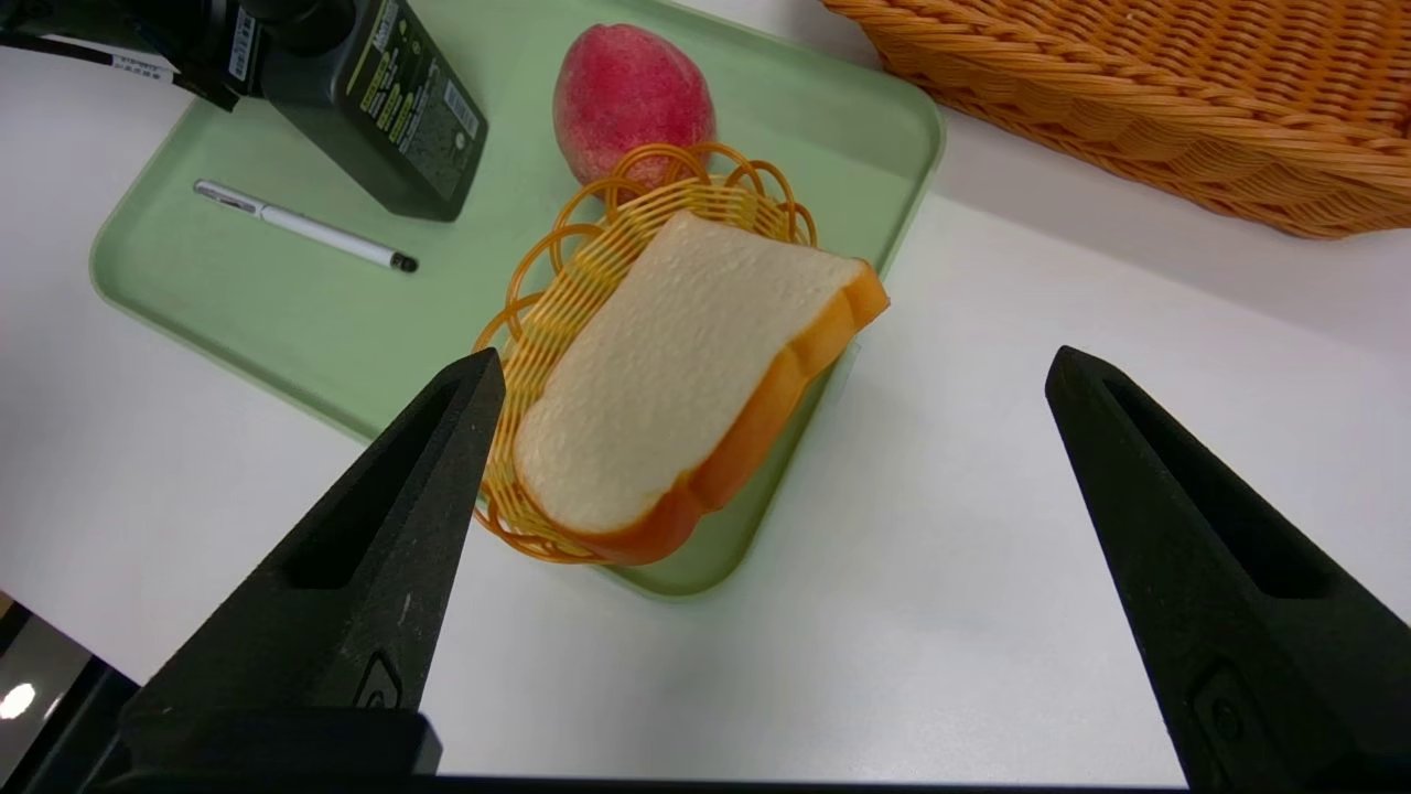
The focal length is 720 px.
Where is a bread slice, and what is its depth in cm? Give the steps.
Pixel: (736, 310)
Edge pixels: (562, 531), (791, 245)
Apparent span = √((791 - 562)² + (531 - 245)²) = 366 px
Actual span ≈ 12.8 cm
Distance = focal length · actual span / apparent span = 720 · 12.8 / 366 = 25.2 cm
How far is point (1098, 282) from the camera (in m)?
0.32
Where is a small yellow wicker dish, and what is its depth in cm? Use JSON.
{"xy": [541, 321], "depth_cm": 29.8}
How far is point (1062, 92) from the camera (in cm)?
25.7
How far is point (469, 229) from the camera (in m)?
0.36
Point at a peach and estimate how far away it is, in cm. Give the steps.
Pixel: (629, 92)
Edge pixels: (553, 117), (697, 67)
Apparent span = √((697 - 553)² + (117 - 67)²) = 152 px
Actual span ≈ 6.5 cm
Distance = focal length · actual span / apparent span = 720 · 6.5 / 152 = 30.8 cm
